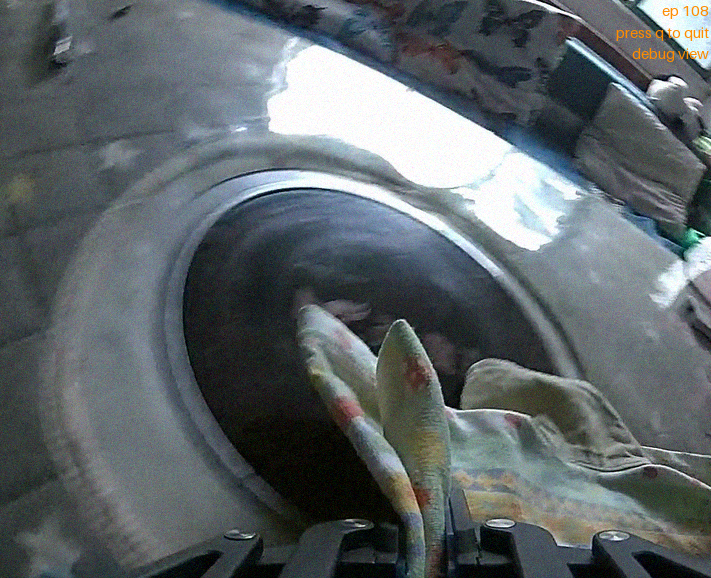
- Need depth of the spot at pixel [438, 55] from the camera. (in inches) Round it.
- About 64 inches
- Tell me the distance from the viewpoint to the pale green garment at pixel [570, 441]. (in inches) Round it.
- About 9 inches
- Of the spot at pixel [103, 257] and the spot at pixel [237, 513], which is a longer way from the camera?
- The spot at pixel [103, 257]
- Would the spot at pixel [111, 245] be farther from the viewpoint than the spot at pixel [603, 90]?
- No
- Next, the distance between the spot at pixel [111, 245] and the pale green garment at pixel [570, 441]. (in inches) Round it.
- About 9 inches
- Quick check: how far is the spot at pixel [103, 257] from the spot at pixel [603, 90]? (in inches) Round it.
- About 81 inches
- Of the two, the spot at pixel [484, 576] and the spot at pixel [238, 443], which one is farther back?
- The spot at pixel [238, 443]
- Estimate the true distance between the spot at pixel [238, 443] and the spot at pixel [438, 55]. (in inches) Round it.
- About 67 inches
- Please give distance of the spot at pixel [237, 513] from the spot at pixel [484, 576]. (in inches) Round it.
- About 4 inches
